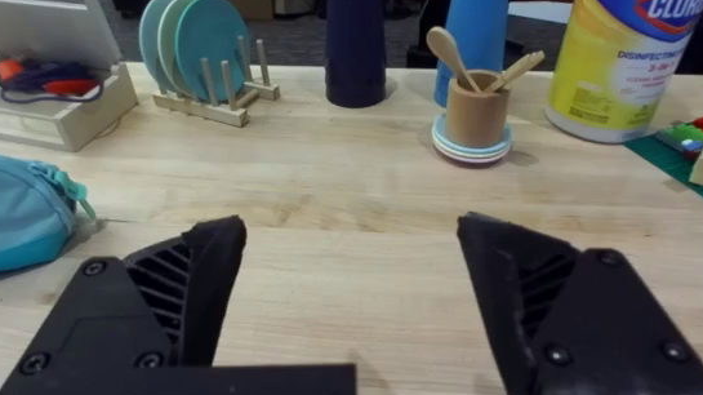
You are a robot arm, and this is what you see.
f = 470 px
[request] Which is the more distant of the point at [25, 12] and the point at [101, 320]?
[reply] the point at [25, 12]
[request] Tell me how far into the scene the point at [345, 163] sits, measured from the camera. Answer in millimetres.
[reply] 476 mm
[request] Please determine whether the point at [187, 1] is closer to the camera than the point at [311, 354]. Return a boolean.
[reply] false
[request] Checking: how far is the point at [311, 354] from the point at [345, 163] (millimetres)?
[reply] 213 mm
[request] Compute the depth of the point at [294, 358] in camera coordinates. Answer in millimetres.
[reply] 314 mm
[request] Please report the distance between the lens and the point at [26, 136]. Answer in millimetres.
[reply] 502 mm
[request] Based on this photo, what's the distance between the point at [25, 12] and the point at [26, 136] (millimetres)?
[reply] 138 mm
